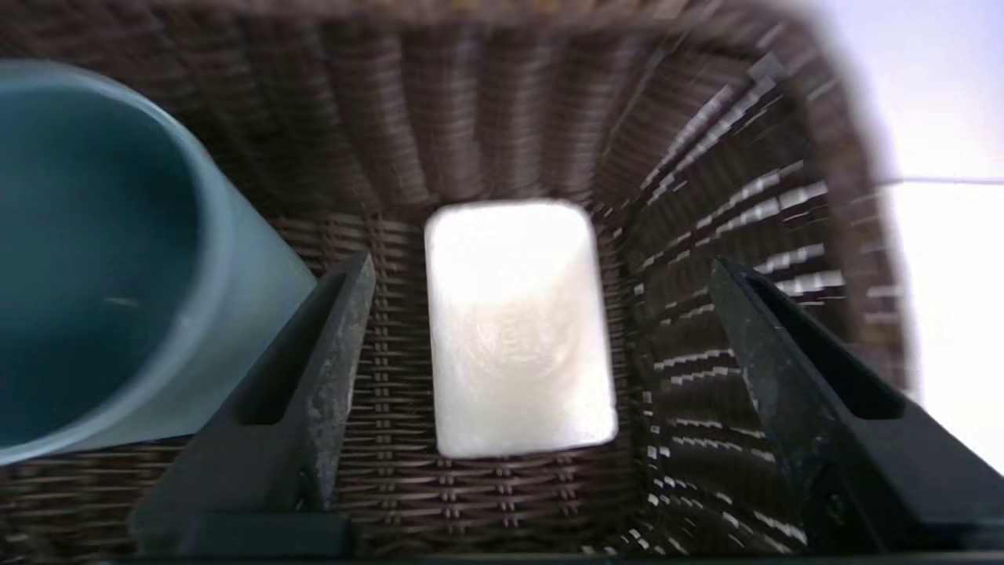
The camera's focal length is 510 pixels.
<question>What is the maximum extent of the white bar? Round it. Spell it out.</question>
<answer>nine centimetres</answer>
<question>The blue-grey cup near x=102, y=259 is how far from the white bar near x=518, y=329? Round it. Spell it out.</question>
<answer>thirteen centimetres</answer>
<question>Does the white bar measure less than 10 centimetres from side to side? Reply YES or NO.</question>
<answer>YES</answer>
<question>Guess how far the blue-grey cup is from the lens. Round it. Spell it out.</question>
<answer>fourteen centimetres</answer>
<question>Camera-to-white bar range? Round it. Spell it out.</question>
<answer>seventeen centimetres</answer>
